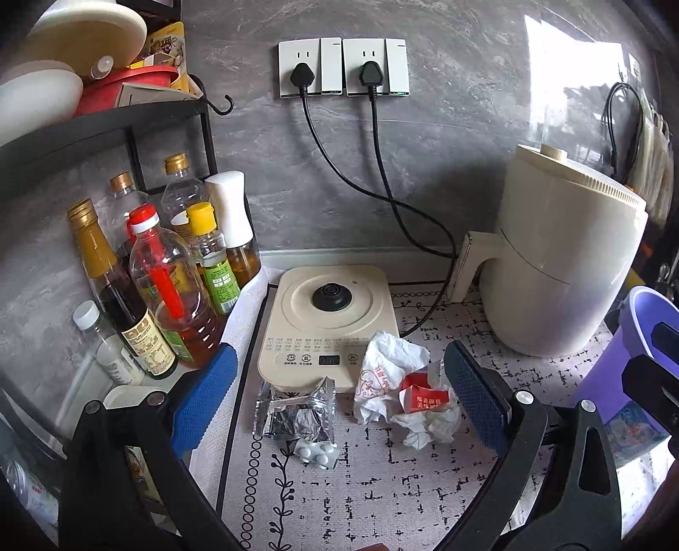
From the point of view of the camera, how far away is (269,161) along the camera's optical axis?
0.35 meters

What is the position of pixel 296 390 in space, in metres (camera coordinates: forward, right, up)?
(0.263, -0.046, -0.130)

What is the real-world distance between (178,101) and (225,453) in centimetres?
39.7

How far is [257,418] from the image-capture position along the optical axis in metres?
0.25

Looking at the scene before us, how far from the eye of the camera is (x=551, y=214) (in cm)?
19.9

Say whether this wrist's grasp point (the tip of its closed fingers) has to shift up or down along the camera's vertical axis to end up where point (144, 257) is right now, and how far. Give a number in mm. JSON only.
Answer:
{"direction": "up", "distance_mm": 50}

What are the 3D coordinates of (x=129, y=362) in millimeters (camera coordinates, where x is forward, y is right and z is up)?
(251, -281, -122)

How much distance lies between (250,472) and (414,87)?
1.679ft

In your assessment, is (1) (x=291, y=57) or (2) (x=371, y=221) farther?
(2) (x=371, y=221)

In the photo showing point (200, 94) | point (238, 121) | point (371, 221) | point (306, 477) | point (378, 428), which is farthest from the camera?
point (371, 221)

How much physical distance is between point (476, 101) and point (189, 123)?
17.21 inches

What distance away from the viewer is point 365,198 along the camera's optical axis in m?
0.39

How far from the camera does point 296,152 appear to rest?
1.140ft

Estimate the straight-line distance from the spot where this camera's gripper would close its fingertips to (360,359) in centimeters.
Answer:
16.9

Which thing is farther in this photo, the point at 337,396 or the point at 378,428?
the point at 337,396

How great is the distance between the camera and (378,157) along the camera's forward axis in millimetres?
340

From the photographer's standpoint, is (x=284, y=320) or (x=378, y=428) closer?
(x=378, y=428)

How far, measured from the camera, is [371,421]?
24.6 cm

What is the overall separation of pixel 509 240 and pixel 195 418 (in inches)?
13.88

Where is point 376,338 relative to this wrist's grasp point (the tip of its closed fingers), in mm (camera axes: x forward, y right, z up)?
(138, 40, -35)

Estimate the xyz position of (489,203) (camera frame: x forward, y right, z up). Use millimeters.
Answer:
(384, 259, 117)

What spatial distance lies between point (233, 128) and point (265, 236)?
0.623 feet

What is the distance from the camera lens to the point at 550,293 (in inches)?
8.89

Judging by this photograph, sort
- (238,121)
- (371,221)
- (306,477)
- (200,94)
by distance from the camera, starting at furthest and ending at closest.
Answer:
1. (371,221)
2. (238,121)
3. (200,94)
4. (306,477)

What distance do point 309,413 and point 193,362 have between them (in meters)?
0.18

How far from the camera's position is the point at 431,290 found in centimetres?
41.9

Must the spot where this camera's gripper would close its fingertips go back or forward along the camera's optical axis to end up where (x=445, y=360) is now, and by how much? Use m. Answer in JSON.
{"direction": "back", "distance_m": 0.022}
